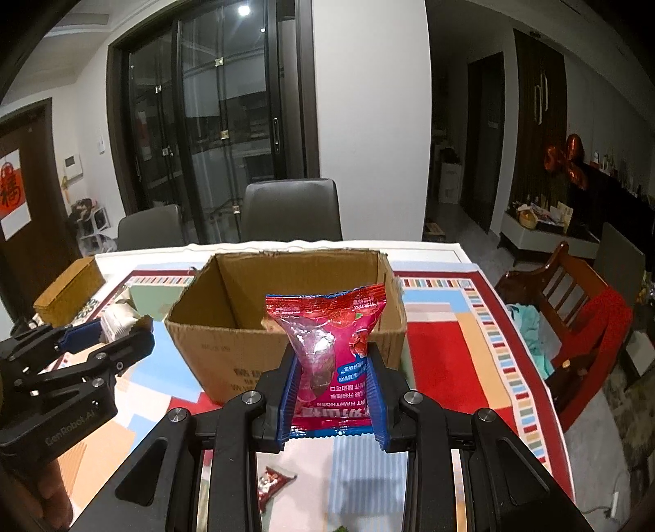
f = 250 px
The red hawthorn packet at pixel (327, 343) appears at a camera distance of 10.6 cm.
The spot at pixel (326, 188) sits 87.8 cm from the camera.
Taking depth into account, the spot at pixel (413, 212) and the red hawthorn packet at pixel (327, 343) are 139.9 cm apart.
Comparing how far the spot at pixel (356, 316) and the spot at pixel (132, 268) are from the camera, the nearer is the spot at pixel (356, 316).
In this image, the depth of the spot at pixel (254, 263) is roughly 33.0 cm.
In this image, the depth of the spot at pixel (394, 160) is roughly 119.6 cm.
